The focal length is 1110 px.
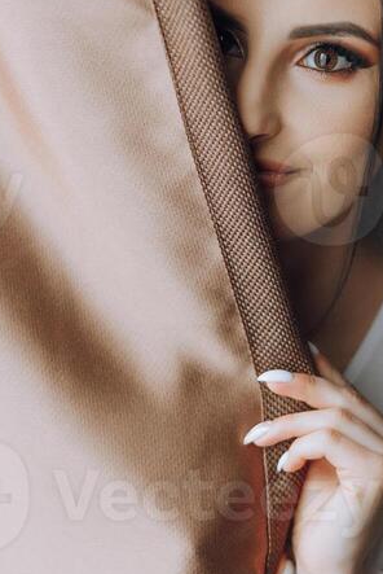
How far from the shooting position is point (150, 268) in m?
0.67

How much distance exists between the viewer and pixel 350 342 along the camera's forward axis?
3.52 feet

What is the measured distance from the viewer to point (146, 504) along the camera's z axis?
690mm

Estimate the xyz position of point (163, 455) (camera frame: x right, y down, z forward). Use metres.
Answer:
(-0.02, 0.10, 0.69)

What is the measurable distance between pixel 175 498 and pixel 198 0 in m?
0.30

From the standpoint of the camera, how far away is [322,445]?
75cm

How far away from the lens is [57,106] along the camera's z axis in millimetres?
642

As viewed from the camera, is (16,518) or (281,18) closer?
(16,518)

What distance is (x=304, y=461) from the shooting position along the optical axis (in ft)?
2.52

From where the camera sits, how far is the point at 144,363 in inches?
27.0

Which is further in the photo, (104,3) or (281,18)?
(281,18)

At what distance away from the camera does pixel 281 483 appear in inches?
29.9

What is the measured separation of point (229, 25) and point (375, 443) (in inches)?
13.6

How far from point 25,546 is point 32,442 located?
0.07 metres

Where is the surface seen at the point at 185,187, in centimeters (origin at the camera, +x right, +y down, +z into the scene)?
(0, -6, 68)

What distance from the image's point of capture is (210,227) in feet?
2.24

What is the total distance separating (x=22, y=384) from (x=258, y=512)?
198 millimetres

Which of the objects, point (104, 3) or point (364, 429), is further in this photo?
point (364, 429)

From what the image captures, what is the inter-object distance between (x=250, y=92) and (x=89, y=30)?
240 millimetres

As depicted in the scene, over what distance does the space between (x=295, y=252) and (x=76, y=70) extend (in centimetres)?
43

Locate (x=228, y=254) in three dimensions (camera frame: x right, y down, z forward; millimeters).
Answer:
(23, -20, 689)
